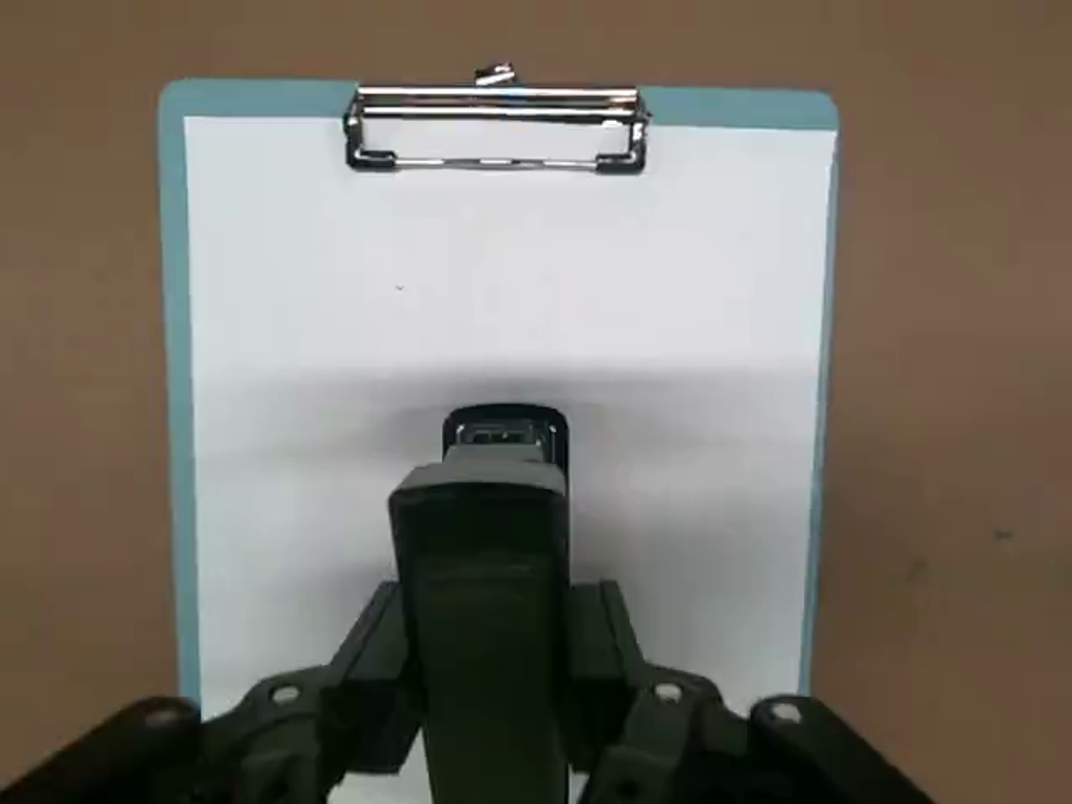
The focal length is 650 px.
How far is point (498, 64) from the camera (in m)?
0.209
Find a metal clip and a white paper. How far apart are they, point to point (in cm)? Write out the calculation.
Metal clip: at (496, 96), depth ≈ 20.5 cm
White paper: at (649, 305), depth ≈ 21.5 cm
Gap across the image ≈ 8.2 cm
Depth gap = 21.5 - 20.5 = 1.0 cm
Straight-line distance = √(gap across the image² + depth gap²) = √(8.2² + 1.0²) = 8.3 cm
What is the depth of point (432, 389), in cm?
21.7
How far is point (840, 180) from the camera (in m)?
0.213
